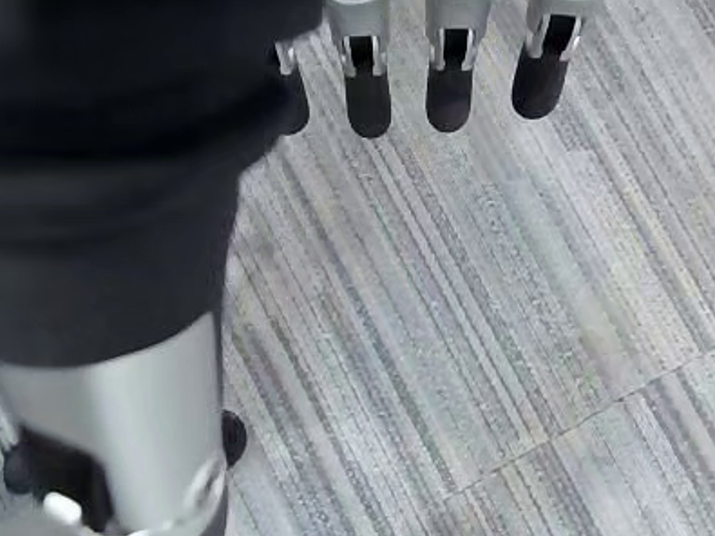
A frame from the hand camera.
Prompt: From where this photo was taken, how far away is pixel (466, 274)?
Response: About 48.0 centimeters.

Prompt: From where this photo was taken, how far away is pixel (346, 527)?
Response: About 47.1 centimeters.

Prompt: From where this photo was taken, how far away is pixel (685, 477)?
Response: About 46.3 centimeters.

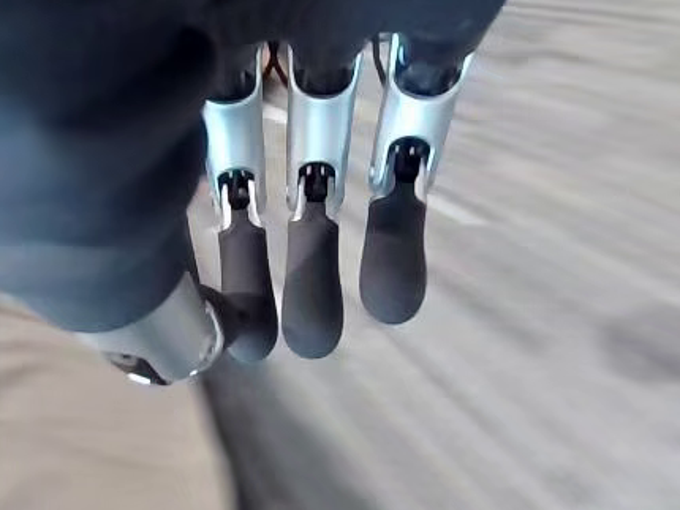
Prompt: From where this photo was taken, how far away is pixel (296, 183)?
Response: About 14.8 centimeters.

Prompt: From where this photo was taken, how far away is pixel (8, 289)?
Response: About 6.7 centimeters.

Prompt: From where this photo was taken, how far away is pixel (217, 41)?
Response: About 6.8 centimeters.

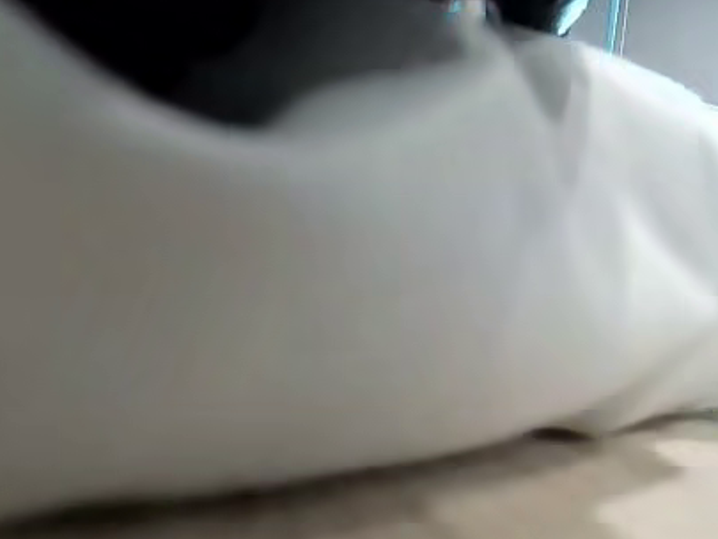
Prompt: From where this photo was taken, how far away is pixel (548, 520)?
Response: About 6.2 centimeters.

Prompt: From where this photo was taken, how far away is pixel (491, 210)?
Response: About 7.8 centimeters.

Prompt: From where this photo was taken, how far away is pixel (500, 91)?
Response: About 7.8 centimeters.

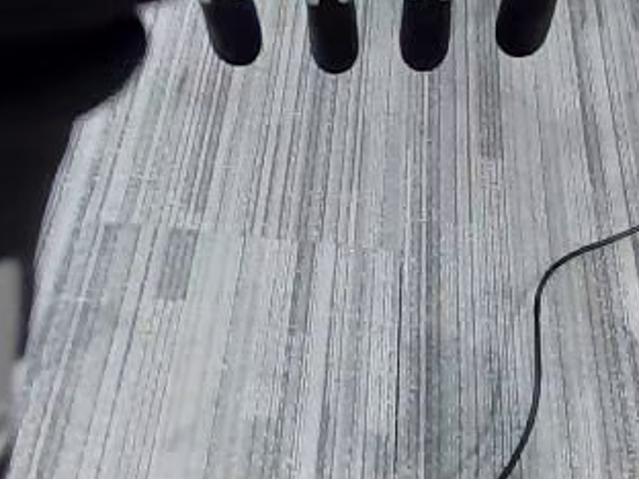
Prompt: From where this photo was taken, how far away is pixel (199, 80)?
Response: About 77.1 centimeters.

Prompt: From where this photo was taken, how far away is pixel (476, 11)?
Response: About 79.6 centimeters.

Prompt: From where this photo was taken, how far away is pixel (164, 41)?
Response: About 79.1 centimeters.

